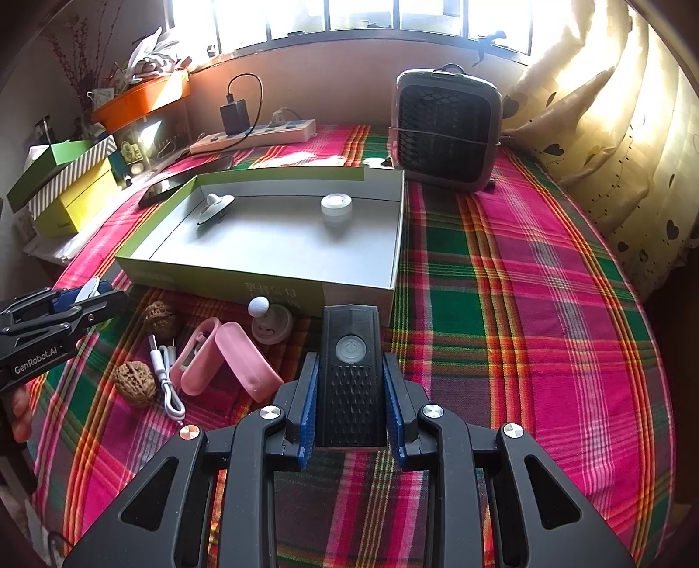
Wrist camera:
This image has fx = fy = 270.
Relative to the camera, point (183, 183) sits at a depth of 31.4 cm.
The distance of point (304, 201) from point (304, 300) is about 14.3 cm.
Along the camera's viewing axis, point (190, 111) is 49.9 cm out.
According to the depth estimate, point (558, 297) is 17.0 cm from the camera.
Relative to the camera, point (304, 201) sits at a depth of 25.9 cm.
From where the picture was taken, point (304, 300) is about 15.6 cm away.
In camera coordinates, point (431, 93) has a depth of 20.0 cm.
